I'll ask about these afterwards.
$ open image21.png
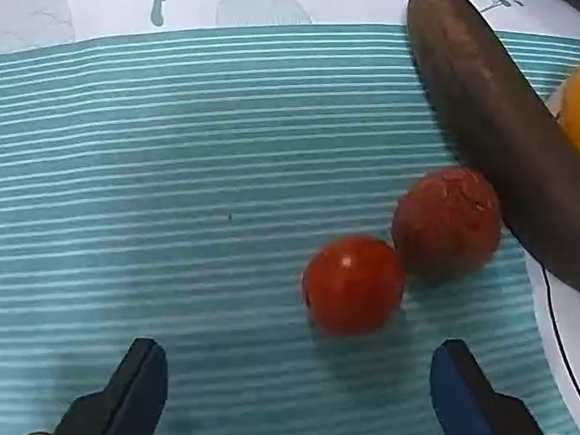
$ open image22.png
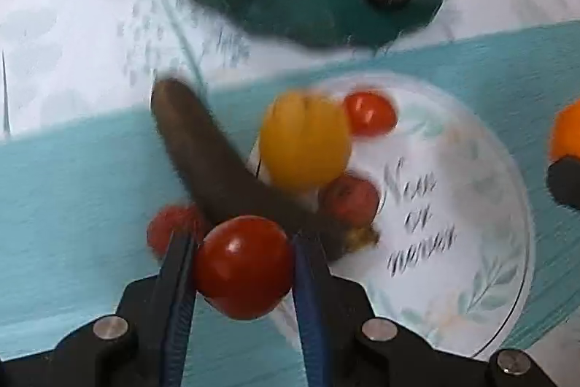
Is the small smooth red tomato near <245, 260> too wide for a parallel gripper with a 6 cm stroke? No
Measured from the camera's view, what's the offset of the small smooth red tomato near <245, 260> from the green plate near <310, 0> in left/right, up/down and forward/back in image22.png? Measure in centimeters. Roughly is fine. Left: 5 cm, then down: 13 cm, then back: 22 cm
